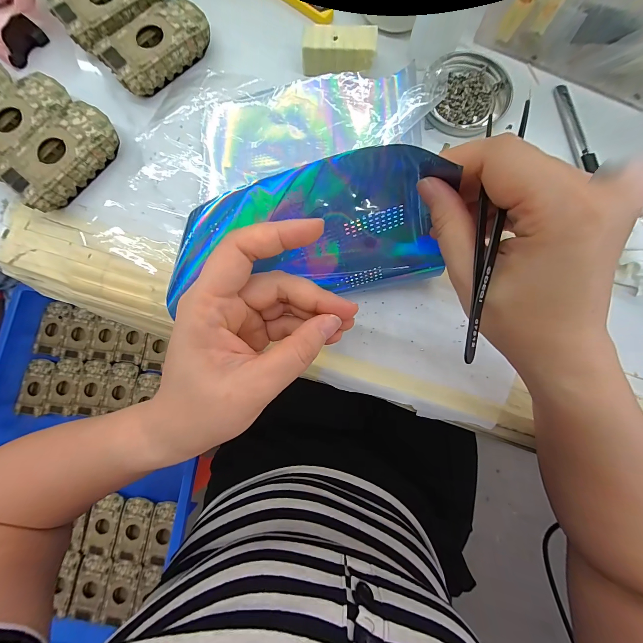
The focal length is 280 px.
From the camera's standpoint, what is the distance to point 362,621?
0.549ft

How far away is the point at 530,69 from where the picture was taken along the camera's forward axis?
10.34 inches

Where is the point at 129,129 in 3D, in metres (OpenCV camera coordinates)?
(-0.179, -0.179, 0.259)

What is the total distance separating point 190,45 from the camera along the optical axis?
0.252m

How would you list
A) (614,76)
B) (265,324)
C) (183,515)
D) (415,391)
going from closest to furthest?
(265,324)
(415,391)
(614,76)
(183,515)

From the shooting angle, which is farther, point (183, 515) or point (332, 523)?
point (183, 515)

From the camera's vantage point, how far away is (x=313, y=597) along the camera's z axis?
0.170m

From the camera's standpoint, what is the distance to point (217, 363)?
0.135 meters

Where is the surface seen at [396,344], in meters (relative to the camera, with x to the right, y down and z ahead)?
(0.063, 0.020, 0.232)

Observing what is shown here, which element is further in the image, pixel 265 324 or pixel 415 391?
pixel 415 391

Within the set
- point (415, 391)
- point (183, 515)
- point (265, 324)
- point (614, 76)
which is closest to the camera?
point (265, 324)

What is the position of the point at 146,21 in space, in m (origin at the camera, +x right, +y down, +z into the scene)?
(-0.158, -0.270, 0.249)

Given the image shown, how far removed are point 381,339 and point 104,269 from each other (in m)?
0.243

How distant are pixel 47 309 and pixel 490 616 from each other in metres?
1.453

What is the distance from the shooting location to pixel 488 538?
0.928 metres

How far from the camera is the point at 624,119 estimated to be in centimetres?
26.2

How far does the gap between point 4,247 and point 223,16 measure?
1.022 feet

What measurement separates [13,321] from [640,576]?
817 millimetres

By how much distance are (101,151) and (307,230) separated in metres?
0.232

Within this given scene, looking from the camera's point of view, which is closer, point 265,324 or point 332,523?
point 265,324

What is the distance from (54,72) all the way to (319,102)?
0.285 m

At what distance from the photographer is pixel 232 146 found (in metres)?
0.236

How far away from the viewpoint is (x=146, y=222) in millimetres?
245
